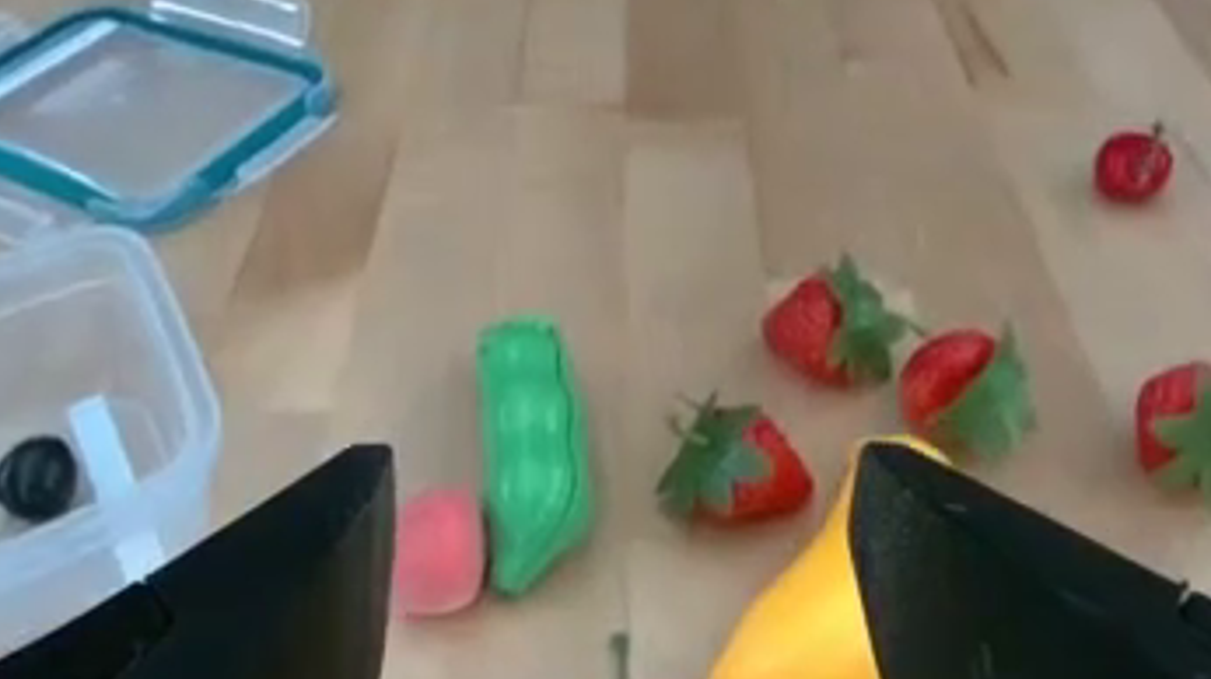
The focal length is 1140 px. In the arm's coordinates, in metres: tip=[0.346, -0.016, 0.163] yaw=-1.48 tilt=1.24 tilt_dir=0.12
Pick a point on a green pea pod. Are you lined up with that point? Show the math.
Green pea pod: at (530, 386)
Where the gripper would land if lowered vertically: below the image
Offset right in the image ≈ -0.021 m
Offset up in the image ≈ 0.162 m
Image right, in the arm's axes = (cos(yaw), sin(yaw)) = (cos(-1.48), sin(-1.48)) = (0.091, -0.996)
Image up, in the arm's axes = (-sin(yaw), cos(yaw)) = (0.996, 0.091)
Move = offset right × image right + offset up × image up = -0.021 × (0.091, -0.996) + 0.162 × (0.996, 0.091) = (0.159, 0.036) m
Goal = tip + move = (0.346, -0.016) + (0.159, 0.036) = (0.505, 0.020) m
Distance to move = √(0.159² + 0.036²) = 0.163 m
Lined up (within 0.02 m)? 0.163 ≥ 0.02, so no
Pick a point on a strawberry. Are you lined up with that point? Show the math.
Strawberry: at (733, 481)
Where the gripper would land if lowered vertically: below the image
Offset right in the image ≈ 0.031 m
Offset up in the image ≈ 0.128 m
Image right, in the arm's axes = (cos(yaw), sin(yaw)) = (cos(-1.48), sin(-1.48)) = (0.091, -0.996)
Image up, in the arm's axes = (-sin(yaw), cos(yaw)) = (0.996, 0.091)
Move = offset right × image right + offset up × image up = 0.031 × (0.091, -0.996) + 0.128 × (0.996, 0.091) = (0.130, -0.019) m
Goal = tip + move = (0.346, -0.016) + (0.130, -0.019) = (0.476, -0.035) m
Distance to move = √(0.130² + (-0.019)²) = 0.131 m
Lined up (within 0.02 m)? 0.131 ≥ 0.02, so no
